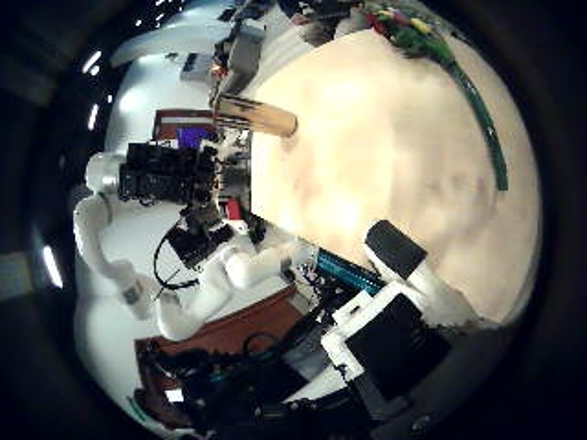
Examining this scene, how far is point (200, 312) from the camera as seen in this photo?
30.0cm

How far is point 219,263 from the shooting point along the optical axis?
1.357ft

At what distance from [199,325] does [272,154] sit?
69.6 cm

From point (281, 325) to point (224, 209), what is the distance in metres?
1.702

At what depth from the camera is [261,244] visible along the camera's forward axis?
232.3 centimetres

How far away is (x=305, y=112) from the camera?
1.374ft

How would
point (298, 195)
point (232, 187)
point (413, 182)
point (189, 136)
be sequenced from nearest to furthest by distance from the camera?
point (413, 182) < point (298, 195) < point (189, 136) < point (232, 187)

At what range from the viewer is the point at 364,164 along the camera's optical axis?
0.313 m

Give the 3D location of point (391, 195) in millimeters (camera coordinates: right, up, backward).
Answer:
(237, 49, -275)

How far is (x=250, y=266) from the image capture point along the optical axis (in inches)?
14.91

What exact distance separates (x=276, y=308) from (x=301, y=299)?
1.221ft

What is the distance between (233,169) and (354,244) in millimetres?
2499

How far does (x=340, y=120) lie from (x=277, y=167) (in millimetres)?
321

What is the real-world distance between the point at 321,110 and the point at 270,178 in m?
0.362

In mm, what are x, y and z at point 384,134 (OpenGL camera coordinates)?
(225, 194, -257)

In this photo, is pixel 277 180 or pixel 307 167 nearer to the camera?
pixel 307 167

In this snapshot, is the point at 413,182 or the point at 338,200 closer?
the point at 413,182

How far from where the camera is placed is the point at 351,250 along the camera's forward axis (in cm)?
37.6

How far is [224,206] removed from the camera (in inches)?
75.50

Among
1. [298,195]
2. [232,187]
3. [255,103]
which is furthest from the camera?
[232,187]

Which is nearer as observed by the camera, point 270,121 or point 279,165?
point 270,121

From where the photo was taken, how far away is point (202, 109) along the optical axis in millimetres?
2759

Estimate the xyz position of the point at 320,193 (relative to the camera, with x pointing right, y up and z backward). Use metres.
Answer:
(0.098, 0.074, -0.435)
